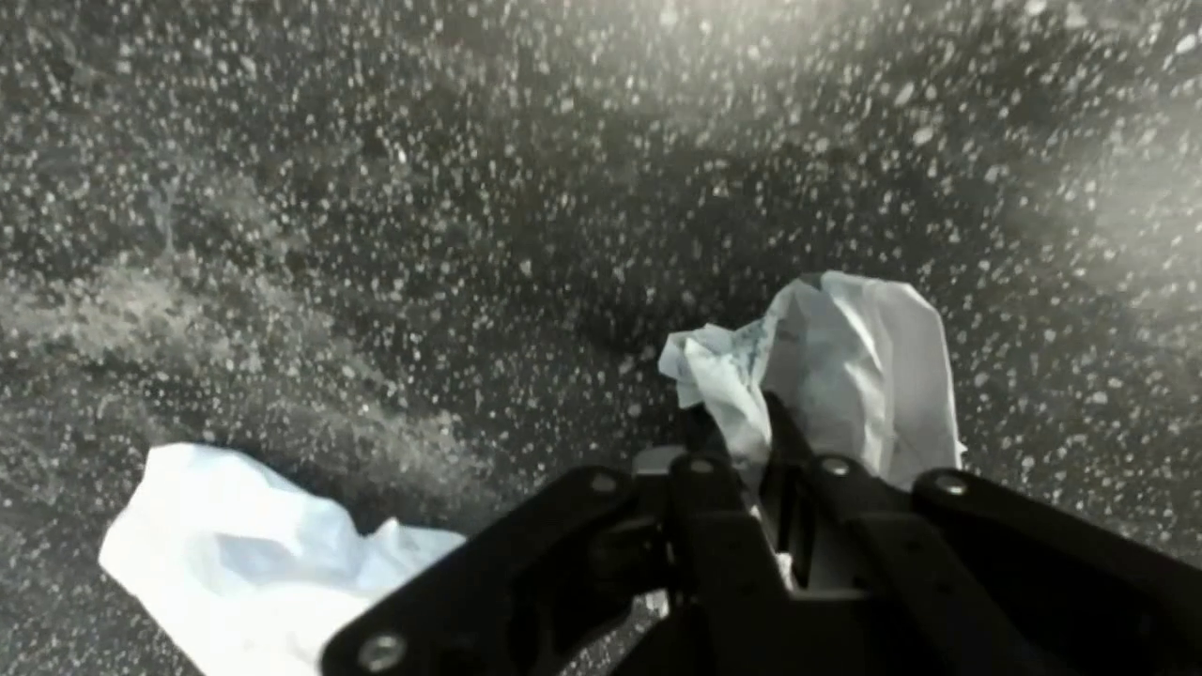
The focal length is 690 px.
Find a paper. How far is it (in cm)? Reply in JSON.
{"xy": [840, 350], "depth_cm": 15.4}
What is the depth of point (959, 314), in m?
0.17
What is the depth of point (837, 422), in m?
0.15
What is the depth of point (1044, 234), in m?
0.16
